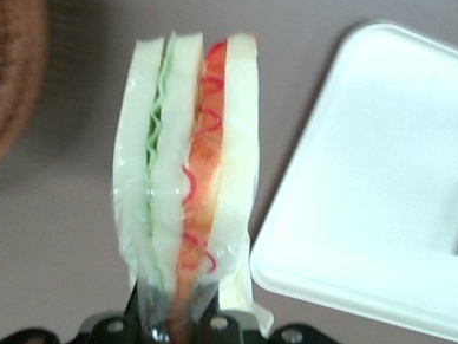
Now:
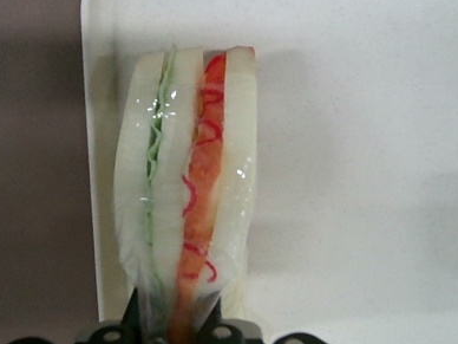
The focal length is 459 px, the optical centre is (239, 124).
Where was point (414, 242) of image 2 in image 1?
[439, 211]
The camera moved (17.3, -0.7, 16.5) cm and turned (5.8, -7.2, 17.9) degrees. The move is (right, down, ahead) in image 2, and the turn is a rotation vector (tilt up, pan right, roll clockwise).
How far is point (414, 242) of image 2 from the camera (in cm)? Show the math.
In image 1: (439, 211)
Lens distortion: small
With the camera's turn undone = (439, 211) rotated by (-5.8, 7.2, -17.9) degrees = (542, 186)
Shift in x = 542 − 414 = 128 px
Pixels from centre = 542 − 239 = 303 px
Depth = (focal length × move right − pixels from centre × move ahead) / shift = (459 × 17.3 − 303 × 16.5) / 128 = (7940.7 − 4999.5) / 128 = 2941.2 / 128 = 23.0 cm
